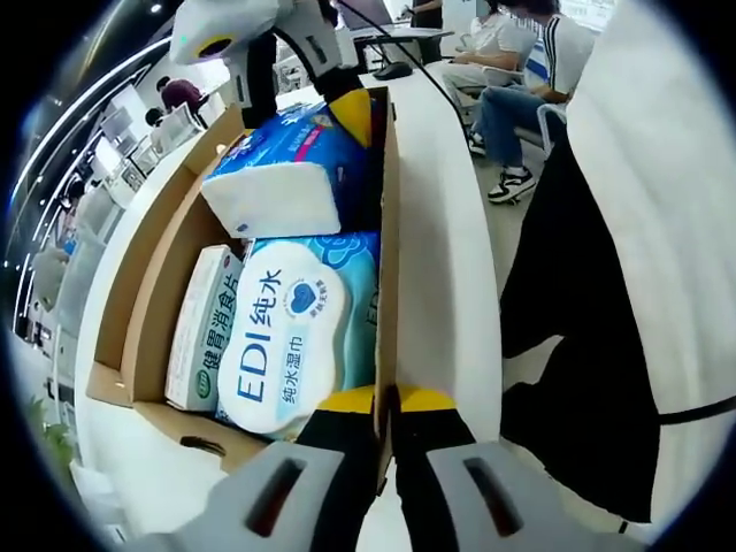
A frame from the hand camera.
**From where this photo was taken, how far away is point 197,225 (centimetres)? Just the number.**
14.8

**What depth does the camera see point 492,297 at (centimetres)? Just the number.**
17.2

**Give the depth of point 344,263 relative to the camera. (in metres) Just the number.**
0.139

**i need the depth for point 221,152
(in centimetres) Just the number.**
22.9

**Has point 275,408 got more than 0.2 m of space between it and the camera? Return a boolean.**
False

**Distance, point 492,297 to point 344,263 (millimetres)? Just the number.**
113

